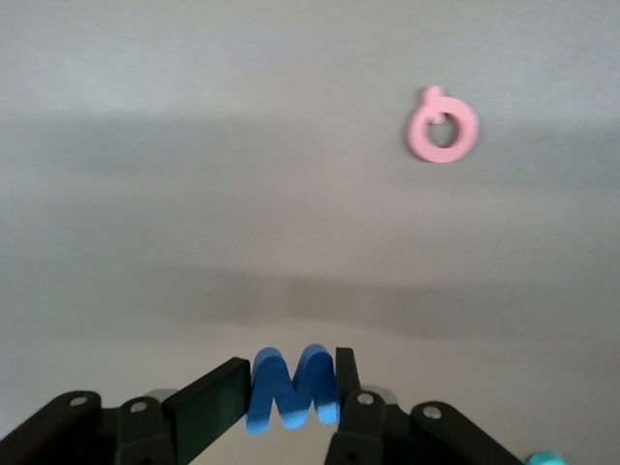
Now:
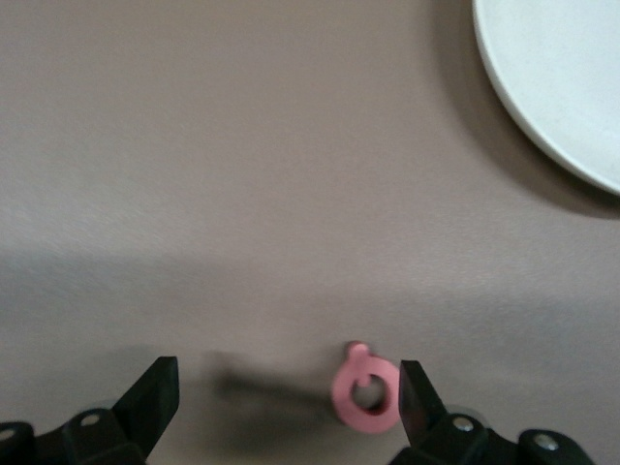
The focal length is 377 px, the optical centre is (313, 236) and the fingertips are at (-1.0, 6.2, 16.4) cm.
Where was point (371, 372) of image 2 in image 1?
[445, 111]
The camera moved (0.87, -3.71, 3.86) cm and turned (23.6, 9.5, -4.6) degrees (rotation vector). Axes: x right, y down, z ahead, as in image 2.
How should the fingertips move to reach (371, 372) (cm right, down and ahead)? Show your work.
Match in image 1: (445, 111)
Lens distortion: small
Corrected for the turn = (445, 111) rotated by (-23.6, -9.5, 4.6) degrees = (376, 280)
Parallax in y = 280 − 372 = -92 px
Pixels from centre = 280 − 236 = 44 px
Depth = (focal length × move down − pixels from centre × move ahead) / parallax = (377 × (-3.71) − 44 × 3.86) / (-92) = (-1398.67 − 169.84) / (-92) = -1568.51 / (-92) = 17.0 cm
Right of the camera = (x − centre x) × depth / focal length = (371 − 313) × 17.0 / 377 = 2.6 cm
Down from the camera = (y − centre y) × depth / focal length = (372 − 236) × 17.0 / 377 = 6.1 cm
From the fingertips = (right, down, depth) − fingertips = (2.6, 6.1, 17.0) − (-1.0, 6.2, 16.4) = (3.6, -0.1, 0.6) cm
If I closed now, would that point be between the fingertips? maybe
